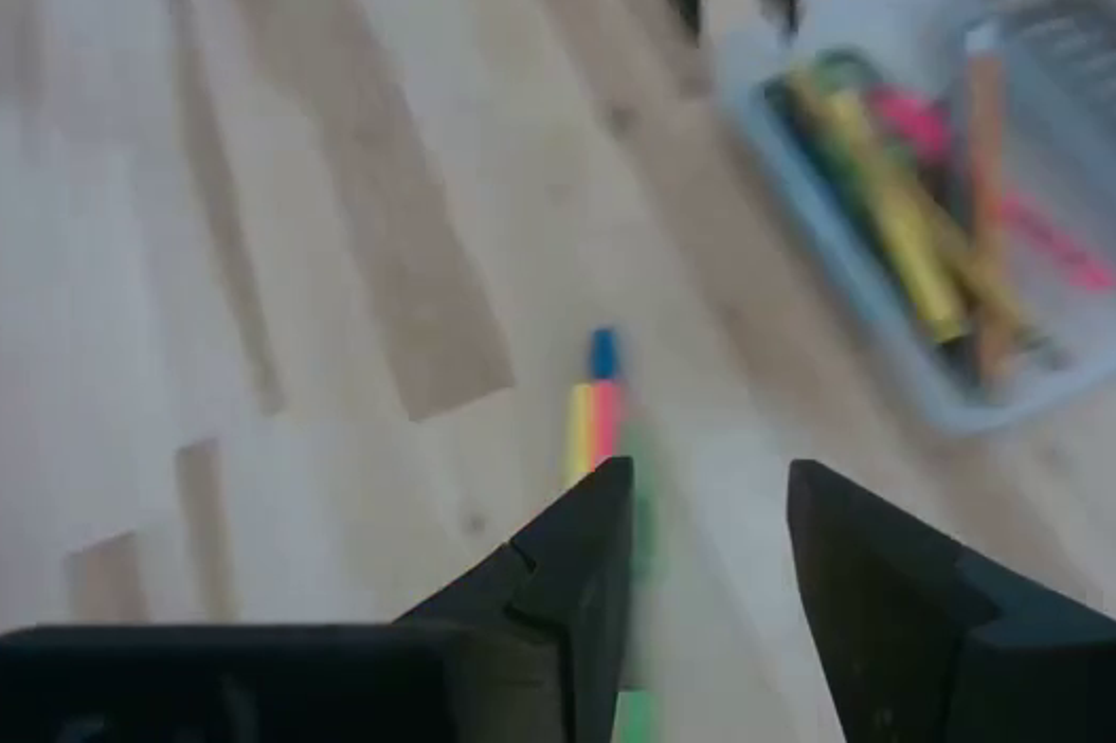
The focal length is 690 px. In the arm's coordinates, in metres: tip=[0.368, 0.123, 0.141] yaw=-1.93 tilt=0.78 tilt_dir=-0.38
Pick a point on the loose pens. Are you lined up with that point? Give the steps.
Loose pens: pixel (600, 430)
Spot straight below the gripper: (665, 589)
Offset right in the image ≈ -0.026 m
Offset up in the image ≈ 0.060 m
Image right, in the arm's axes = (cos(yaw), sin(yaw)) = (cos(-1.93), sin(-1.93)) = (-0.352, -0.936)
Image up, in the arm's axes = (-sin(yaw), cos(yaw)) = (0.936, -0.352)
Move = offset right * image right + offset up * image up = -0.026 * (-0.352, -0.936) + 0.060 * (0.936, -0.352) = (0.065, 0.003) m
New position = tip + move = (0.368, 0.123) + (0.065, 0.003) = (0.433, 0.126) m
Distance to move = sqrt(0.065^2 + 0.003^2) = 0.065 m
Lined up (within 0.02 m)? 0.065 >= 0.02, so no
